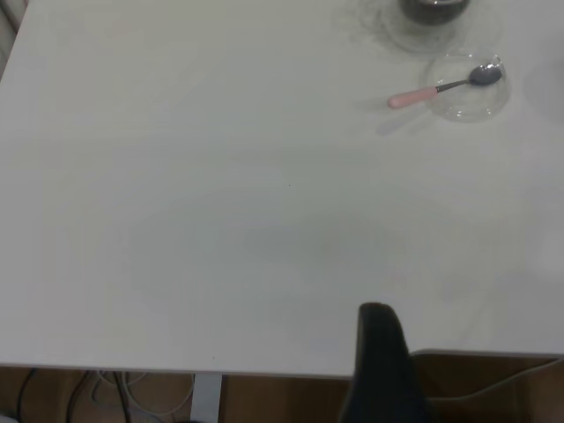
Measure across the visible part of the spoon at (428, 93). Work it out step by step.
True span ≈ 12.4 cm
Opposite edges: (389, 107), (500, 70)
Apparent span = √((500 − 389)² + (107 − 70)²) = 117 px
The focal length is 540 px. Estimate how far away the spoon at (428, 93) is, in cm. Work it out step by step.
Depth = focal length × true span / apparent span = 540 × 12.4 / 117 = 57.2 cm
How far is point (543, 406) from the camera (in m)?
1.27
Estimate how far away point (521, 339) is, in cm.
46.2
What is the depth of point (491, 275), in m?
0.48
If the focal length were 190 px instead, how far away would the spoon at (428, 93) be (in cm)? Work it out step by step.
Depth = focal length × true span / apparent span = 190 × 12.4 / 117 = 20.1 cm
